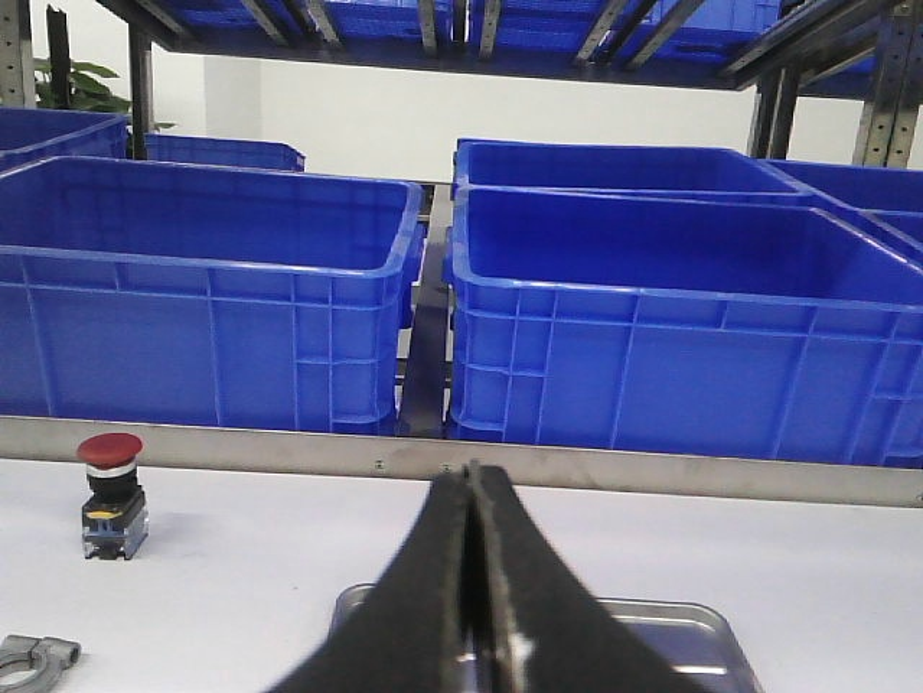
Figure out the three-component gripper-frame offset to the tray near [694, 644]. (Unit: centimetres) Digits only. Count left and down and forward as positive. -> (-13.3, +24.7, +23.0)
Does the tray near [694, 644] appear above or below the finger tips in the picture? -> below
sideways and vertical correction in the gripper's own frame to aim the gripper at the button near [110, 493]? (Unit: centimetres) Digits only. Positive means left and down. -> (+22.7, +18.7)
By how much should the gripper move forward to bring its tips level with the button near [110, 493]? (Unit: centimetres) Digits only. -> 29.3
